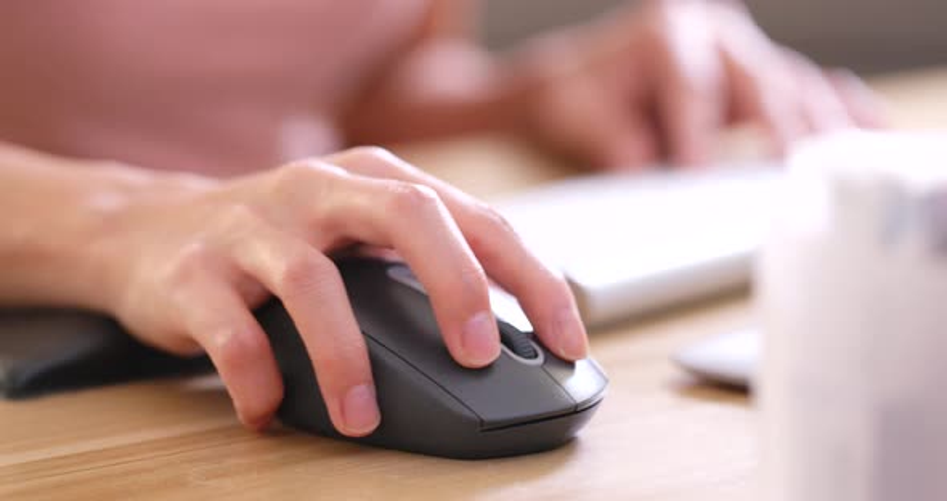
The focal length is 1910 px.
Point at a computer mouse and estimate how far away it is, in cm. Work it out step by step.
Position in the image: (437, 381)
Edges: (264, 329), (591, 413)
Span in the image = sqrt((591 - 264)^2 + (413 - 329)^2) = 338 px
True span: about 8.3 cm
Distance = focal length * true span / span in the image = 1910 * 8.3 / 338 = 46.9 cm
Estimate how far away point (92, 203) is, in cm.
57.8
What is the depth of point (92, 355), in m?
0.54
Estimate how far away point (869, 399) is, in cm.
36.4
